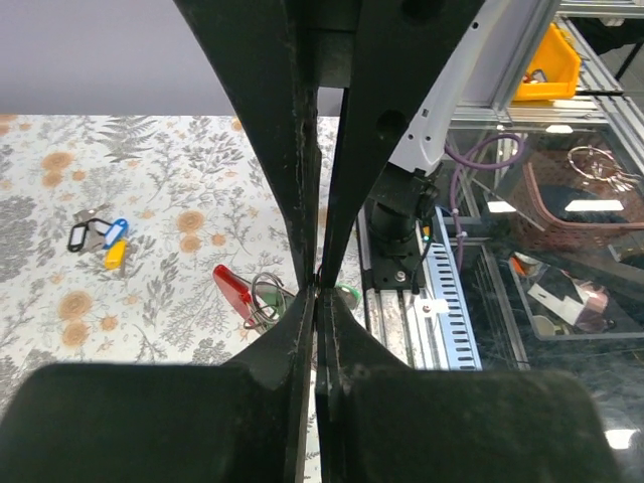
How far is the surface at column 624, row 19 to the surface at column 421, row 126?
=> 107.6 cm.
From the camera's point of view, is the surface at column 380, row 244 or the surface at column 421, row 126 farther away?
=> The surface at column 380, row 244.
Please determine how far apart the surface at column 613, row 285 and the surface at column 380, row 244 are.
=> 33.3 cm.
